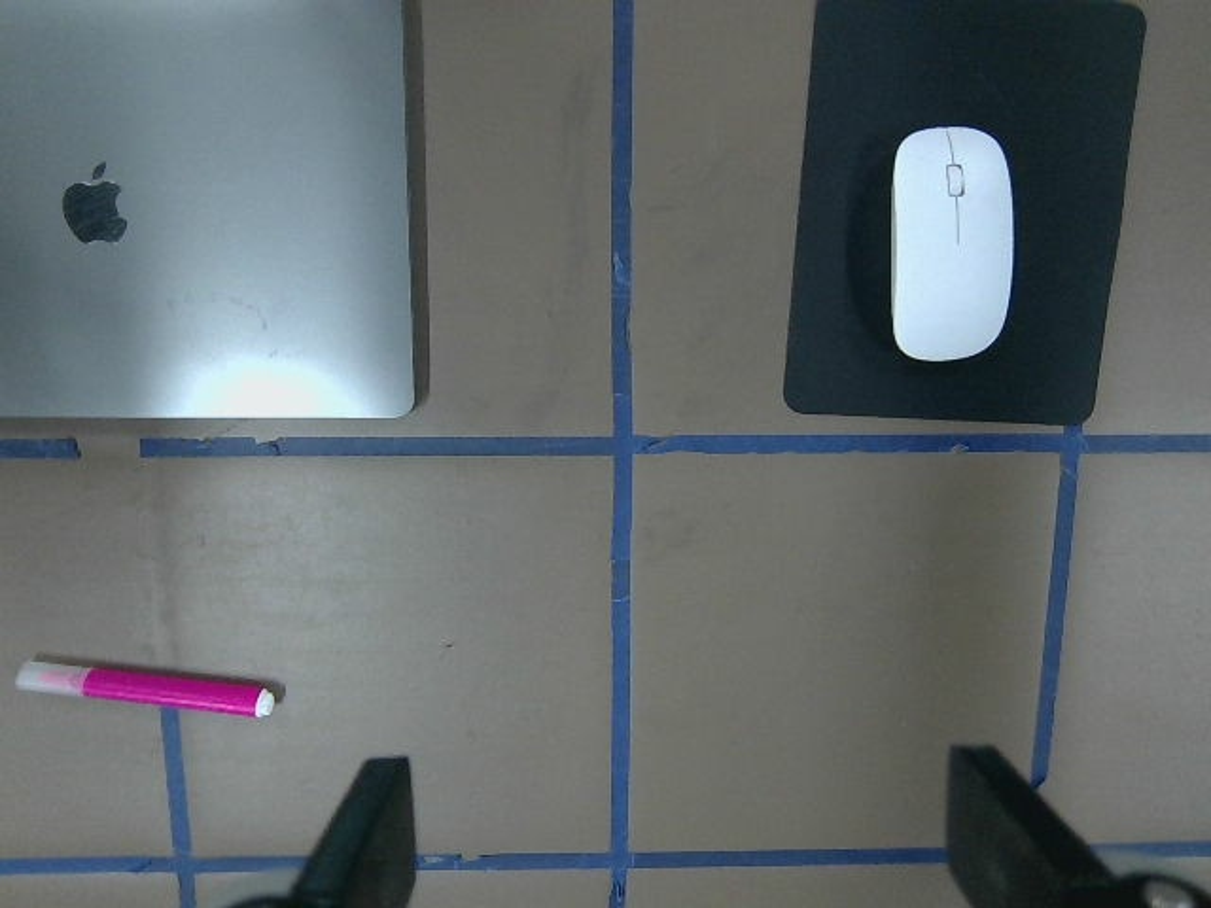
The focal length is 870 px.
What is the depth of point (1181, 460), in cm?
46.8
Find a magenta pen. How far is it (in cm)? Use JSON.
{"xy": [237, 698], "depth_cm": 46.7}
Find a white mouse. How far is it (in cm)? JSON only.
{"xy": [952, 193], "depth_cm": 41.6}
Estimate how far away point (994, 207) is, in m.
0.418
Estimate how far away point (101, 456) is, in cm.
45.3
